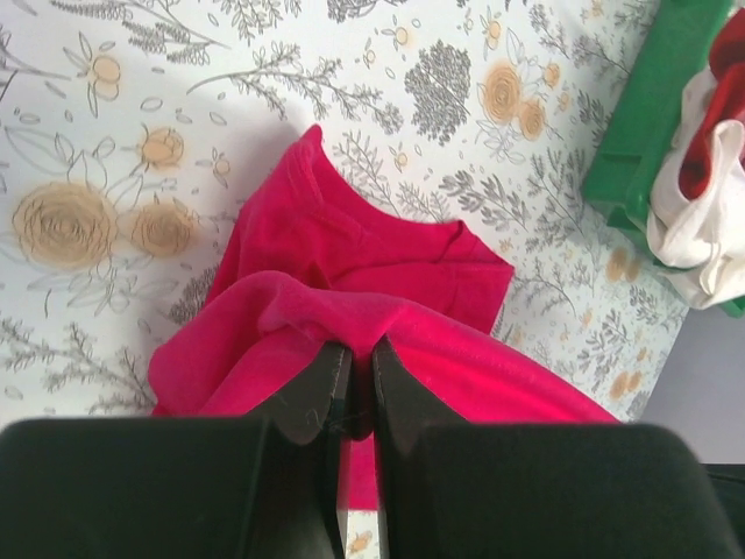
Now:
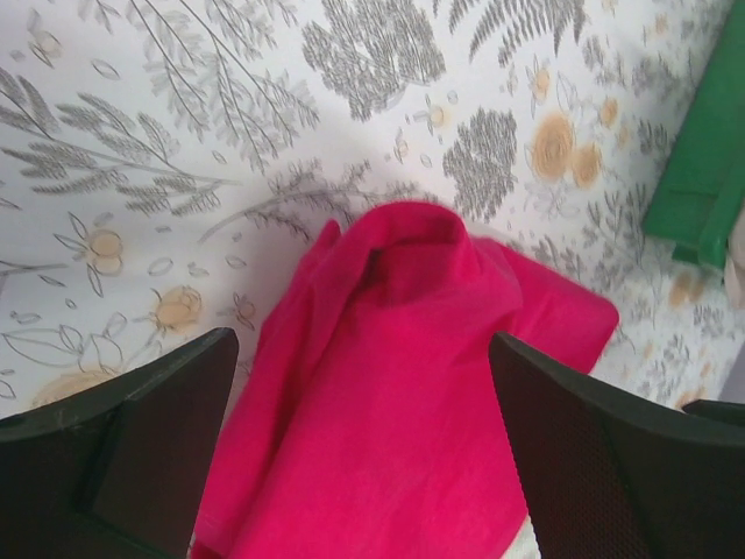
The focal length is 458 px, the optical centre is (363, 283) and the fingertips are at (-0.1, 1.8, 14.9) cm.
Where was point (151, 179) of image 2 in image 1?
[153, 22]
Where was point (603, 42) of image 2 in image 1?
[547, 10]
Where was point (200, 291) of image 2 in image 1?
[184, 137]
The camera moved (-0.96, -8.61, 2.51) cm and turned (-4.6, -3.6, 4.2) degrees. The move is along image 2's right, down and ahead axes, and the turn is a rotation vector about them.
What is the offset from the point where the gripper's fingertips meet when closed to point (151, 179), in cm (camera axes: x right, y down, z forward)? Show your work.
In image 1: (153, 22)
Lens distortion: small
With the camera's turn undone = (153, 22) rotated by (4.6, 3.6, -4.2) degrees = (158, -5)
Disparity in y = -5 - 179 = -184 px
Pixels from centre = -5 - 283 = -288 px
Depth = (focal length * move down - pixels from centre * move ahead) / disparity = (458 * (-8.61) - (-288) * 2.51) / (-184) = (-3943.38 - (-722.88)) / (-184) = -3220.5 / (-184) = 17.5 cm
Right of the camera = (x - centre x) * depth / focal length = (151 - 363) * 17.5 / 458 = -8.1 cm
Down from the camera = (y - centre y) * depth / focal length = (179 - 283) * 17.5 / 458 = -4.0 cm
Offset = (right, down, depth) - fingertips = (-8.1, -4.0, 17.5) - (-0.1, 1.8, 14.9) = (-8.0, -5.8, 2.6) cm
Is that point where the fingertips would close? no
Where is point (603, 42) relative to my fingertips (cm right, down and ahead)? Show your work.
In image 1: (547, 10)
Lens distortion: small
With the camera's turn undone = (547, 10) rotated by (4.6, 3.6, -4.2) degrees = (569, -66)
Disparity in y = -66 - 42 = -108 px
Pixels from centre = -66 - 283 = -349 px
Depth = (focal length * move down - pixels from centre * move ahead) / disparity = (458 * (-8.61) - (-349) * 2.51) / (-108) = (-3943.38 - (-875.99)) / (-108) = -3067.39 / (-108) = 28.4 cm
Right of the camera ~ 15.2 cm
Down from the camera ~ -15.2 cm
Offset = (right, down, depth) - fingertips = (15.2, -15.2, 28.4) - (-0.1, 1.8, 14.9) = (15.3, -17.0, 13.5) cm
Is that point where the fingertips would close? no
